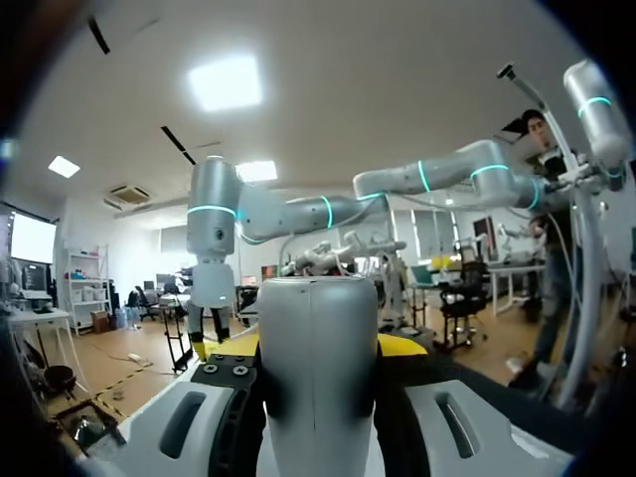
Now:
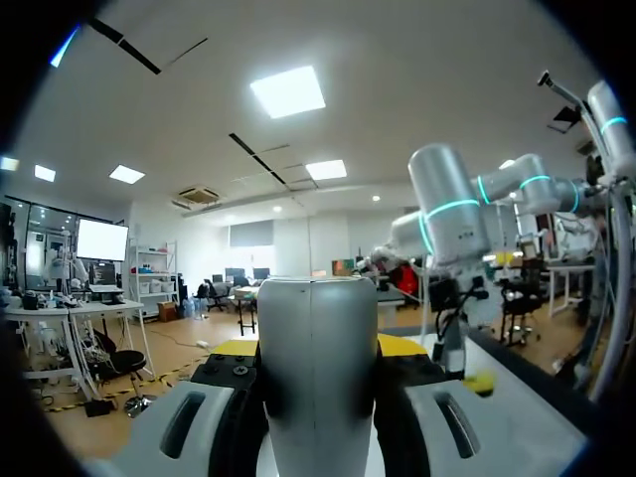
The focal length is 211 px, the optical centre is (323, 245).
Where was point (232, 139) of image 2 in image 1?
[163, 133]
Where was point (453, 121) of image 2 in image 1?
[394, 125]
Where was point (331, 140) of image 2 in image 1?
[264, 139]
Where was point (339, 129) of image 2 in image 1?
[273, 127]
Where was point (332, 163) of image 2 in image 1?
[263, 164]
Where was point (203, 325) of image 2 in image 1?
[136, 336]
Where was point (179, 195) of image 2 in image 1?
[111, 193]
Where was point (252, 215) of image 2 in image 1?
[182, 217]
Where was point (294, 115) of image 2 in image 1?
[228, 110]
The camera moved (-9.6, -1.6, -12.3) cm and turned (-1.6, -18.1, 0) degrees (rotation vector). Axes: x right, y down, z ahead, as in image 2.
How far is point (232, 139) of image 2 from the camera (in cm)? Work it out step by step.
Same point in image 1: (163, 133)
Lens distortion: too large to triangulate
Depth ~ 219.4 cm
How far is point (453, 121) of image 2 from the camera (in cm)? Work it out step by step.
Same point in image 1: (394, 125)
Lens distortion: too large to triangulate
Depth ~ 191.3 cm
